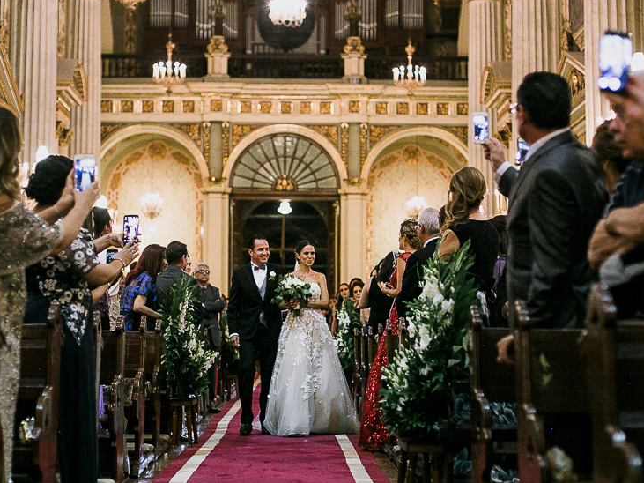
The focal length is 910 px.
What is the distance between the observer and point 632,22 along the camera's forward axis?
31.7 feet

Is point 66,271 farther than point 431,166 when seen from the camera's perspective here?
No

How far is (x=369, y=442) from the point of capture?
7.07 meters

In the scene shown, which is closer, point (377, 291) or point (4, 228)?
point (4, 228)

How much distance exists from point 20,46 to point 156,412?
8026 millimetres

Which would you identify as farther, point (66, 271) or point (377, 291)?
point (377, 291)

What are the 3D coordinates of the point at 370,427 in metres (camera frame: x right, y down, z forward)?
(0.38, 1.44, 7.02)

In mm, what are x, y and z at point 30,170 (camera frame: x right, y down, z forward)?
(-3731, -907, 11543)

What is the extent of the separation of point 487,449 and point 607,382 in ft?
4.41

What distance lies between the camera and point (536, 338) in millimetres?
2950

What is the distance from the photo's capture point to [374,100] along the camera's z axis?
1941cm

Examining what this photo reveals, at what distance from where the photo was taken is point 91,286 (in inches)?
163

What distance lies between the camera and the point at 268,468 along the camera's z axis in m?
6.20

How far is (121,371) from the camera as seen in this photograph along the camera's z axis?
17.2 ft

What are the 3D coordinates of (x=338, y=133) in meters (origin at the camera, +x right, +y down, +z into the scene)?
(0.36, -2.30, 19.40)

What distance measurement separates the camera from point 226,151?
757 inches

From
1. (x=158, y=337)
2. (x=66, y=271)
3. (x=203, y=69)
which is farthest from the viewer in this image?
(x=203, y=69)

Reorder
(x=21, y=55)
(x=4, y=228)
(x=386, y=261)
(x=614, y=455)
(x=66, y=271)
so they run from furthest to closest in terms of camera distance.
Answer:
(x=21, y=55) → (x=386, y=261) → (x=66, y=271) → (x=4, y=228) → (x=614, y=455)

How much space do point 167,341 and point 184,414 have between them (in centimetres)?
152

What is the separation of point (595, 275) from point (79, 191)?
1982 millimetres

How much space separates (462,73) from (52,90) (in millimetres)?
9649

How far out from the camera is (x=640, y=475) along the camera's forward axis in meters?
2.19

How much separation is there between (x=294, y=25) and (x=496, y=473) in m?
15.6
